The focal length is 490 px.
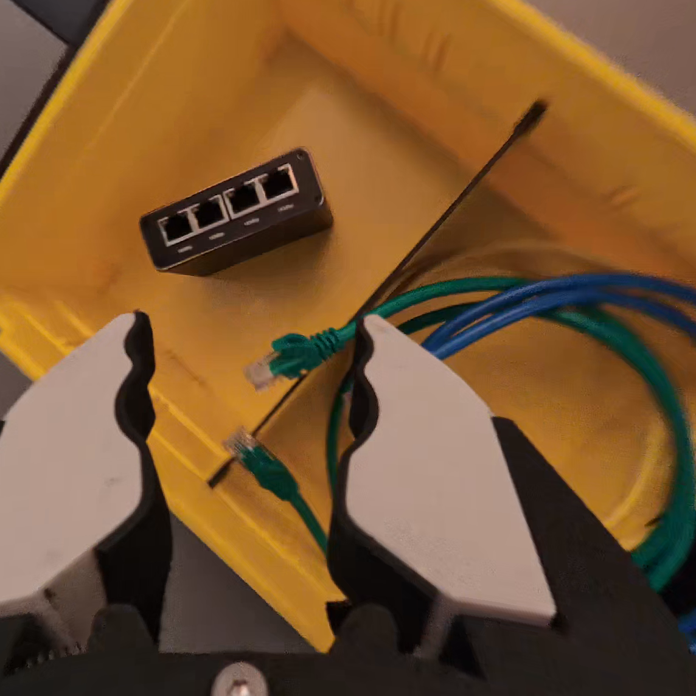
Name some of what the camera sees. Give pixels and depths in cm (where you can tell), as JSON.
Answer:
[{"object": "black switch", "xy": [236, 212], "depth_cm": 21.8}, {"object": "yellow bin", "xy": [177, 33], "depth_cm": 20.0}, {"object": "green cord", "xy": [485, 286]}, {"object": "thin rod", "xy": [469, 190]}]

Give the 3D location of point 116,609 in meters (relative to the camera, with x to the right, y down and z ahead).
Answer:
(-0.029, 0.032, 0.055)

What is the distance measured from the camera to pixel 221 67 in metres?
0.239

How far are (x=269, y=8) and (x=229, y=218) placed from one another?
0.376ft

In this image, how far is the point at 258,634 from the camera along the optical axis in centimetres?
29.9

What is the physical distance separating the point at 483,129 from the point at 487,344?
105mm

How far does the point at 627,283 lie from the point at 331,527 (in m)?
0.179

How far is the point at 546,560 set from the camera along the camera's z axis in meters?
0.073

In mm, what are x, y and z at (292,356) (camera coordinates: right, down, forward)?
(-24, 3, 184)

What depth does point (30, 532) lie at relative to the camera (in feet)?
0.204

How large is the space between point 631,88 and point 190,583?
0.322 metres

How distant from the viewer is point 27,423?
0.080m

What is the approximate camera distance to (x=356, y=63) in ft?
0.824

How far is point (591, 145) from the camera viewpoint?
0.650 ft

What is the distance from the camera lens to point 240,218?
8.33 inches
